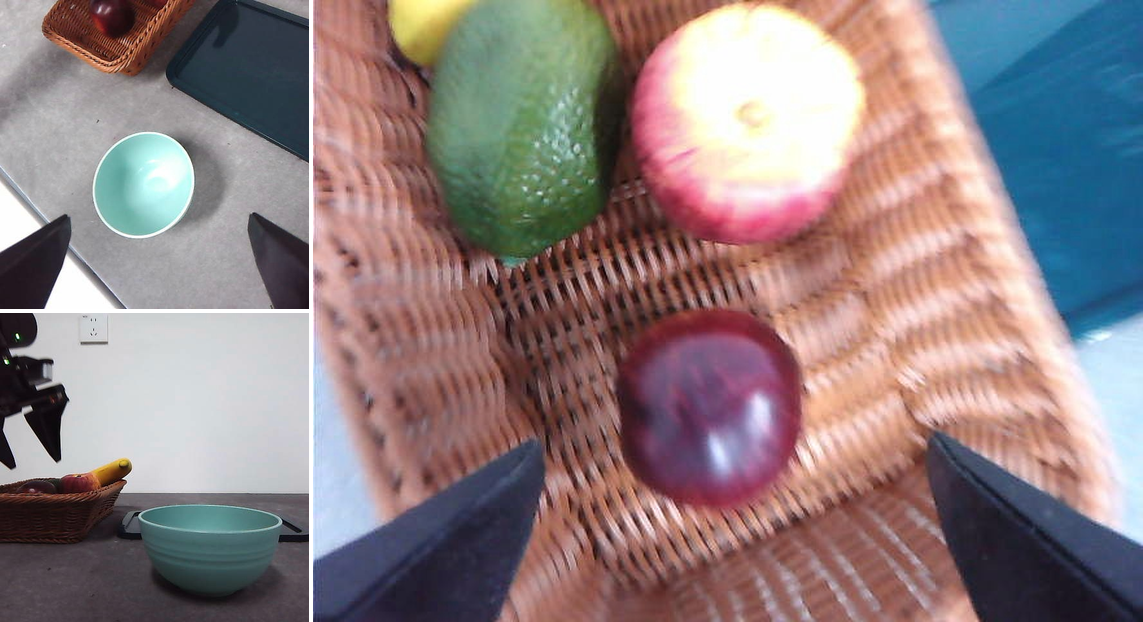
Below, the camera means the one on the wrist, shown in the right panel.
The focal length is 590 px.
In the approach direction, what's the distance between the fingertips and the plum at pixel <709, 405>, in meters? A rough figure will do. About 0.03m.
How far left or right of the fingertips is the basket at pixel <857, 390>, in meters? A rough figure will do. Something like 0.05m to the right.
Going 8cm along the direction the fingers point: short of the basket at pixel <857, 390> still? yes
